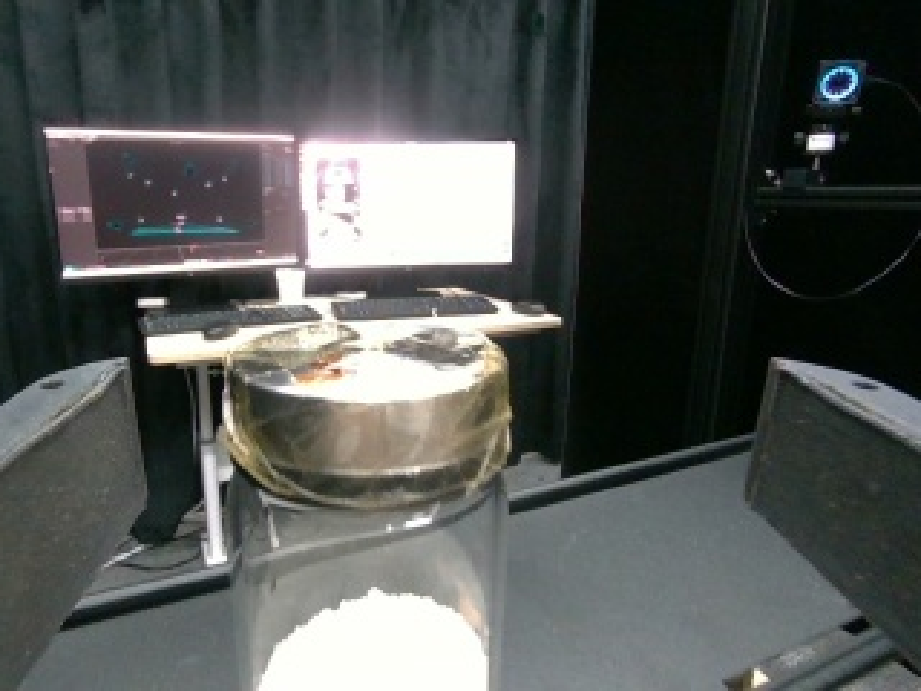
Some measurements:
Edge to edge, how wide is the monitor at (174, 200)?
Answer:
about 36.9 cm
Report the longest visible dimension of the monitor at (174, 200).
Answer:
about 64.3 cm
